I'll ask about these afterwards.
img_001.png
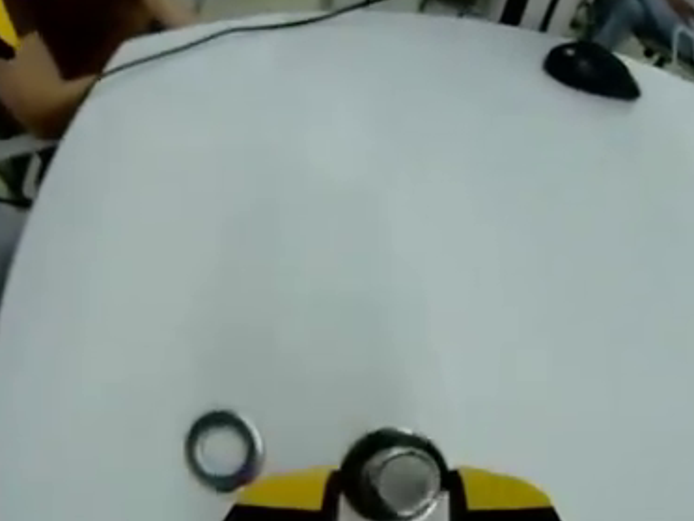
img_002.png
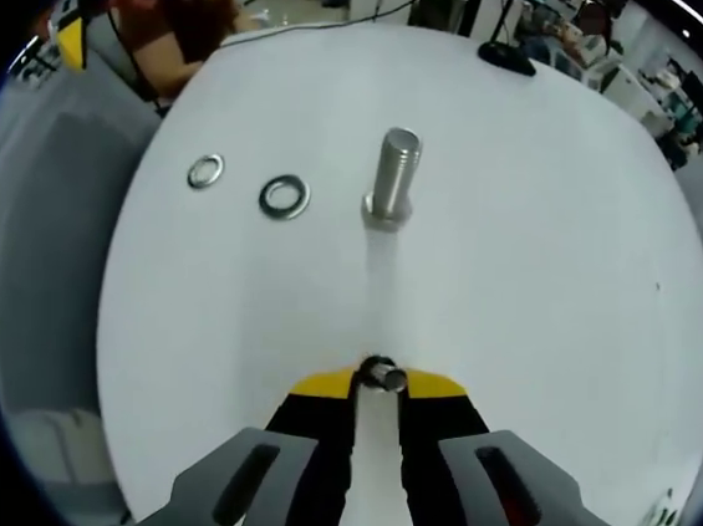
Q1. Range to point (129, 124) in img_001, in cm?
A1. Roughly 26.0 centimetres

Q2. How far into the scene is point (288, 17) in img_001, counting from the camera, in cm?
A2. Roughly 33.5 centimetres

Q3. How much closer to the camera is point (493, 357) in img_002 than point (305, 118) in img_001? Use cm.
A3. 11.5 centimetres

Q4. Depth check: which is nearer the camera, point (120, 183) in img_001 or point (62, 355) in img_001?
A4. Point (62, 355) in img_001

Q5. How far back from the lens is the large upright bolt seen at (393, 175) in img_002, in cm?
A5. Roughly 12.6 centimetres

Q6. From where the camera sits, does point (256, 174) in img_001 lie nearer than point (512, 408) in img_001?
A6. No

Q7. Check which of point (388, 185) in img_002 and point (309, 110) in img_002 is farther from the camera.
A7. Point (309, 110) in img_002

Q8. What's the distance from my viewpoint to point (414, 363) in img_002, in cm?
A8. Roughly 13.9 centimetres

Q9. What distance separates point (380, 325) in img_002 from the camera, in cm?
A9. Roughly 14.7 centimetres

